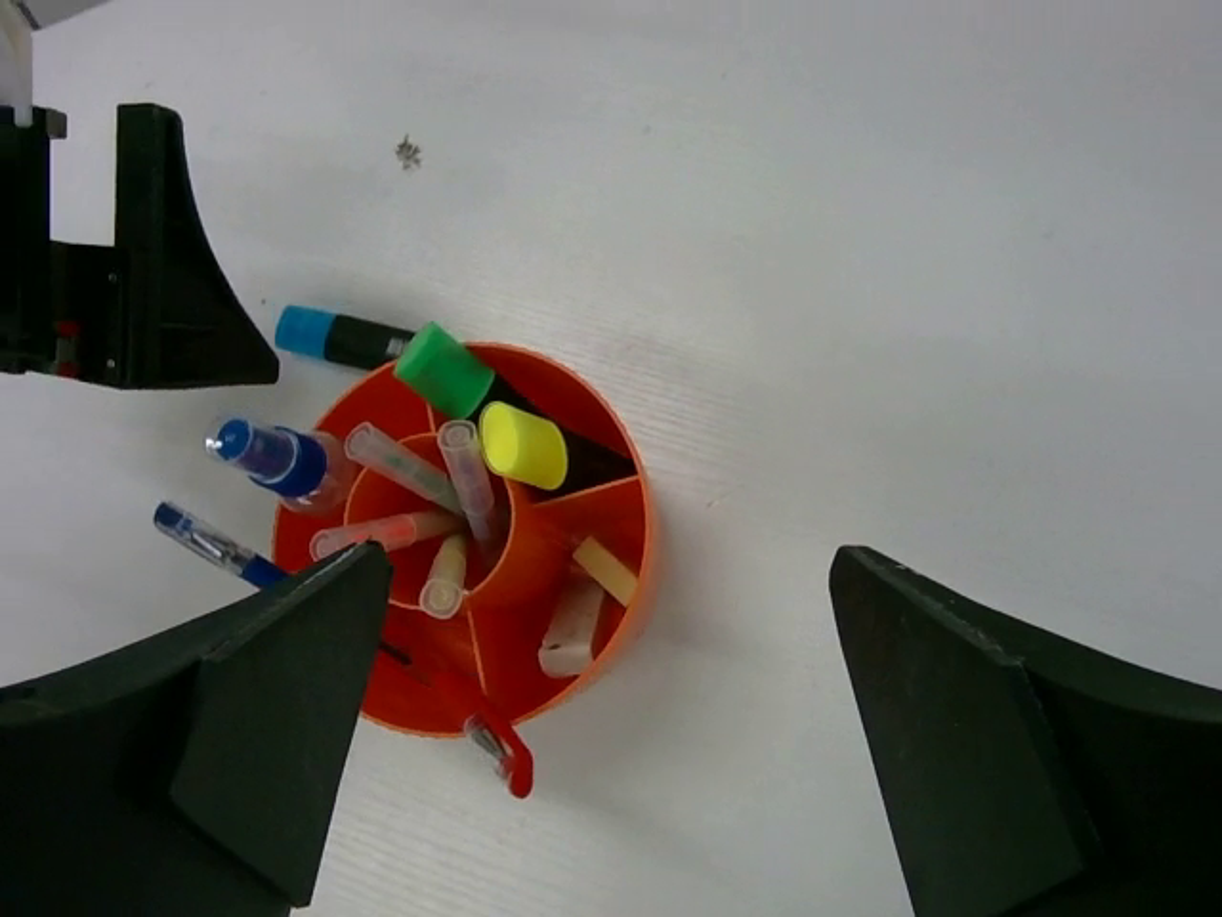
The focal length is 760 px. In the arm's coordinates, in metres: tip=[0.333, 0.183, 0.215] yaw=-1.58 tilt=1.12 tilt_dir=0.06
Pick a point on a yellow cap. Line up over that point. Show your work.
Yellow cap: pixel (524, 444)
Going straight down, the gripper lands at: (678, 616)
Error right in the picture: about -0.040 m
Error up in the picture: about 0.050 m
Picture right, in the arm's axes = (cos(yaw), sin(yaw)) = (cos(-1.58), sin(-1.58)) = (-0.009, -1.000)
Picture up, in the arm's axes = (-sin(yaw), cos(yaw)) = (1.000, -0.009)
Move = error right * picture right + error up * picture up = -0.040 * (-0.009, -1.000) + 0.050 * (1.000, -0.009) = (0.050, 0.040) m
Goal = tip + move = (0.333, 0.183) + (0.050, 0.040) = (0.383, 0.223) m
Length of the move = sqrt(0.050^2 + 0.040^2) = 0.064 m
Lined up already (within 0.02 m)? 0.064 >= 0.02, so no
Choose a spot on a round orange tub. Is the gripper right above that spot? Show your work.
Round orange tub: pixel (489, 640)
Going straight down, the gripper lands at: (678, 616)
Error right in the picture: about -0.061 m
Error up in the picture: about -0.012 m
Picture right, in the arm's axes = (cos(yaw), sin(yaw)) = (cos(-1.58), sin(-1.58)) = (-0.009, -1.000)
Picture up, in the arm's axes = (-sin(yaw), cos(yaw)) = (1.000, -0.009)
Move = error right * picture right + error up * picture up = -0.061 * (-0.009, -1.000) + (-0.012) * (1.000, -0.009) = (-0.011, 0.061) m
Goal = tip + move = (0.333, 0.183) + (-0.011, 0.061) = (0.322, 0.244) m
Length of the move = sqrt((-0.011)^2 + 0.061^2) = 0.062 m
Lined up (within 0.02 m)? 0.062 >= 0.02, so no
